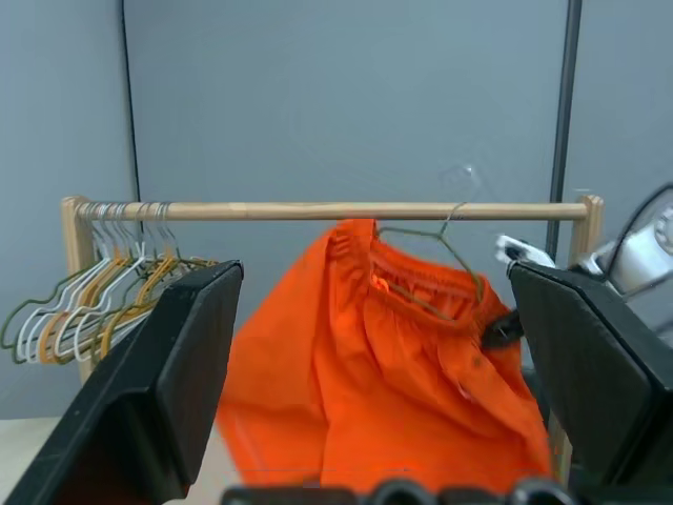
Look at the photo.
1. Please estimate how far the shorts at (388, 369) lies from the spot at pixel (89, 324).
Around 366 millimetres
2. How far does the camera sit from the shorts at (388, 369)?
Around 444 millimetres
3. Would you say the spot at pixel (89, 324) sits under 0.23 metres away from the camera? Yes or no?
No
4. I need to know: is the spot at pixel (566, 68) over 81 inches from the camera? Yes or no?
No
